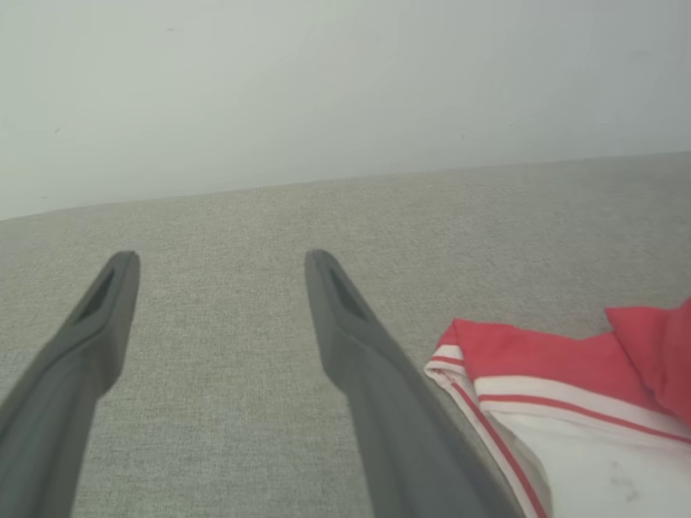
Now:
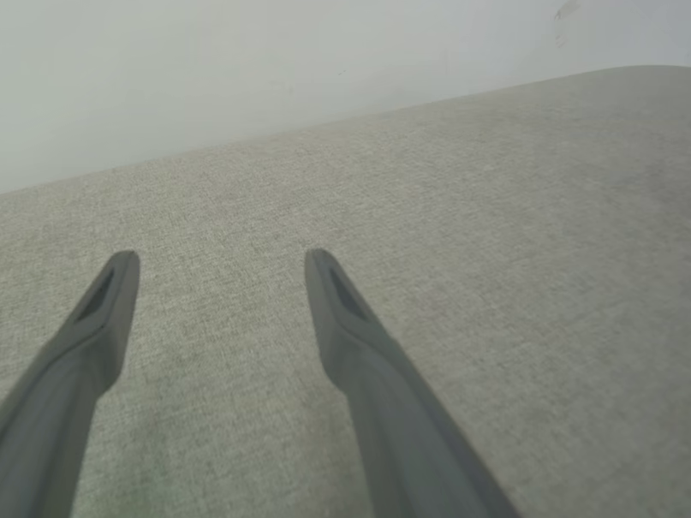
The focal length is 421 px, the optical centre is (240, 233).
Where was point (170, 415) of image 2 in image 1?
[388, 294]
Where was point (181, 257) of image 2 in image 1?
[387, 233]
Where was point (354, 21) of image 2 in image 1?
[528, 83]
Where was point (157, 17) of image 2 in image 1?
[366, 77]
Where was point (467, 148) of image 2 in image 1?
[597, 195]
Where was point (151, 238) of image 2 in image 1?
[368, 222]
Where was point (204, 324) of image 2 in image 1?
[402, 263]
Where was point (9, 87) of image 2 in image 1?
[257, 119]
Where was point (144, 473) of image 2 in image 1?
[377, 309]
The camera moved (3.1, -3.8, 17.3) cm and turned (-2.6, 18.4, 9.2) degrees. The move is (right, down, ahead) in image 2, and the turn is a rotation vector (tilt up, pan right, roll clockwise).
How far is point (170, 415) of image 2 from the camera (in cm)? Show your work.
In image 1: (388, 294)
Lens distortion: small
Corrected for the turn = (388, 294) rotated by (2.6, -18.4, -9.2) degrees = (253, 259)
Disparity in y = 259 − 415 = -156 px
Pixels from centre = 259 − 233 = 26 px
Depth = (focal length × move down − pixels from centre × move ahead) ÷ disparity = (421 × (-3.8) − 26 × 17.3) ÷ (-156) = (-1599.8 − 449.8) ÷ (-156) = -2049.6 ÷ (-156) = 13.1 cm
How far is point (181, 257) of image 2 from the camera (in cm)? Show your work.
In image 1: (387, 233)
Lens distortion: small
Corrected for the turn = (387, 233) rotated by (2.6, -18.4, -9.2) degrees = (244, 203)
Disparity in x = 244 − 181 = 63 px
Pixels from centre = 244 − 240 = 4 px
Depth = (focal length × move right − pixels from centre × move ahead) ÷ disparity = (421 × 3.1 − 4 × 17.3) ÷ 63 = (1305.1 − 69.2) ÷ 63 = 1235.9 ÷ 63 = 19.6 cm
